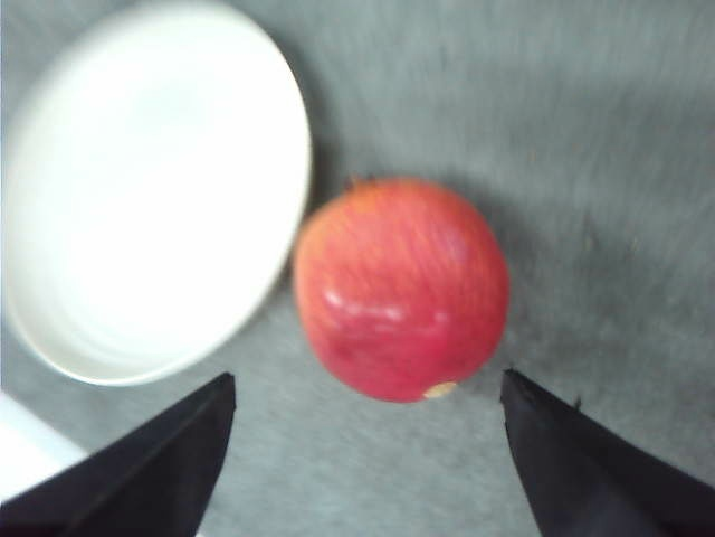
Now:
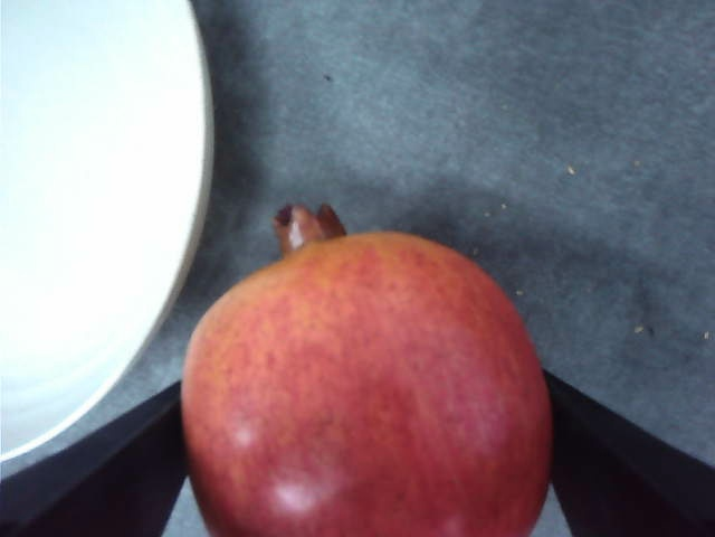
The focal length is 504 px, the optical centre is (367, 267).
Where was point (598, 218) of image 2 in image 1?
[553, 179]
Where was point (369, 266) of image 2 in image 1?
[400, 184]
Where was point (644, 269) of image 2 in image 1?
[587, 206]
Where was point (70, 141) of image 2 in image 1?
[221, 178]
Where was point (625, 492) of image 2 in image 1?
on the gripper
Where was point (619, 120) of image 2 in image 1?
[559, 119]
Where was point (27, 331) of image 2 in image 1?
[190, 299]
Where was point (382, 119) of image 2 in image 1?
[412, 139]
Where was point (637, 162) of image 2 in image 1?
[573, 142]
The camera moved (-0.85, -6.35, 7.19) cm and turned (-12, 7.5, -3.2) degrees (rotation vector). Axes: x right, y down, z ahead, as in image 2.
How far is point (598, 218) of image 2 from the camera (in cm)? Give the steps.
Match in image 1: (553, 179)
Lens distortion: small
Corrected for the turn = (553, 179) rotated by (12, -7.5, 3.2) degrees = (497, 80)
Shift in y = 80 - 218 = -138 px
Pixels from centre = 80 - 267 = -187 px
Depth = (focal length · move down - pixels from centre · move ahead) / shift = (504 · (-6.35) - (-187) · 7.19) / (-138) = (-3200.4 - (-1344.53)) / (-138) = -1855.87 / (-138) = 13.4 cm
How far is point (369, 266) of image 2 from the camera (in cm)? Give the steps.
Match in image 1: (400, 184)
Lens distortion: small
Corrected for the turn = (400, 184) rotated by (12, -7.5, 3.2) degrees = (342, 70)
Shift in y = 70 - 266 = -196 px
Pixels from centre = 70 - 267 = -197 px
Depth = (focal length · move down - pixels from centre · move ahead) / shift = (504 · (-6.35) - (-197) · 7.19) / (-196) = (-3200.4 - (-1416.43)) / (-196) = -1783.97 / (-196) = 9.1 cm
